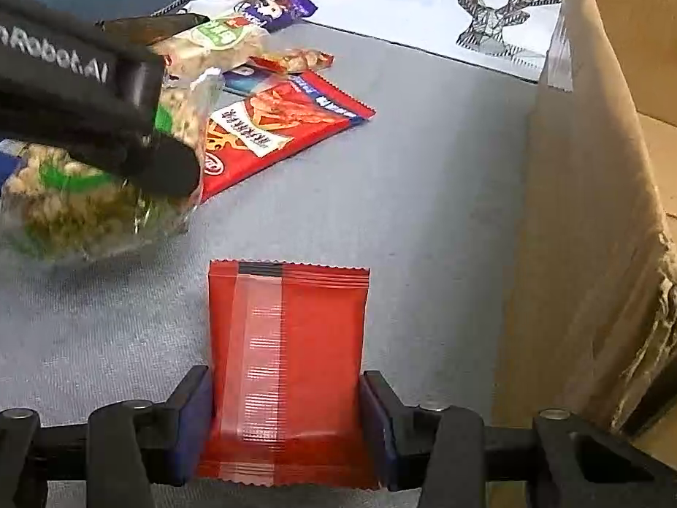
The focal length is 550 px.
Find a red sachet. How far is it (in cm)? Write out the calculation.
Location: (285, 324)
Edge pixels: (287, 483), (298, 264)
Span in pixels = √((298 - 287)² + (483 - 264)²) = 219 px
Actual span ≈ 5.7 cm
Distance = focal length × actual span / span in pixels = 550 × 5.7 / 219 = 14.3 cm
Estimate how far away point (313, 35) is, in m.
0.460
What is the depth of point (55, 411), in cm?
19.2
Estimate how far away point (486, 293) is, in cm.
25.1
